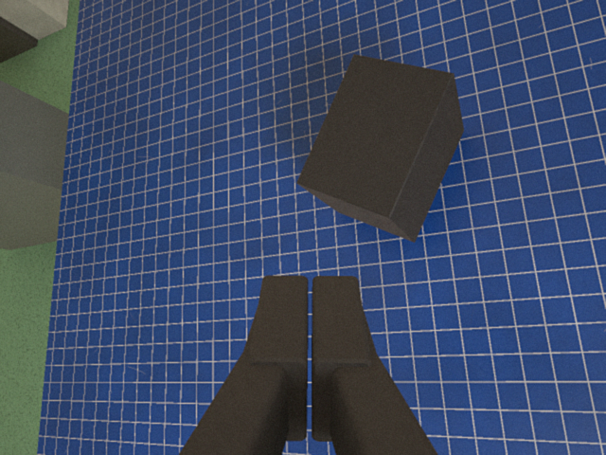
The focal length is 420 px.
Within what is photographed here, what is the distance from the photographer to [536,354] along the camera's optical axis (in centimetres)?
24.8

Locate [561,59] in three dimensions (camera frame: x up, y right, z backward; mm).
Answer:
(110, 168, -276)

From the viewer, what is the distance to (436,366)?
0.269 metres

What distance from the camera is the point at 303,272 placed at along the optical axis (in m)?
0.321

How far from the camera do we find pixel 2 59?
6.303ft

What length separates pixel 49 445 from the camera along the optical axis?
39.1 centimetres

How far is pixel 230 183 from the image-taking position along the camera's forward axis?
14.43 inches

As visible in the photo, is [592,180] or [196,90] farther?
[196,90]

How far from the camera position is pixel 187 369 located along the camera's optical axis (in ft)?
1.135

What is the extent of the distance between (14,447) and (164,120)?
154.3 cm

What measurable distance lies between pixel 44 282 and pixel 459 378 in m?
1.628

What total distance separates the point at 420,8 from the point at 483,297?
0.727ft

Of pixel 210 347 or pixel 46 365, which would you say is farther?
pixel 46 365

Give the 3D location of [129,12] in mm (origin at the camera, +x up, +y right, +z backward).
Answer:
(240, -194, -473)

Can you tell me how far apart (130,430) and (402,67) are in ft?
1.152

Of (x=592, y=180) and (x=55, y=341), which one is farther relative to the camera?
(x=55, y=341)

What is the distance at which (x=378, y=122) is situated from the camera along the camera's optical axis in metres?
0.237
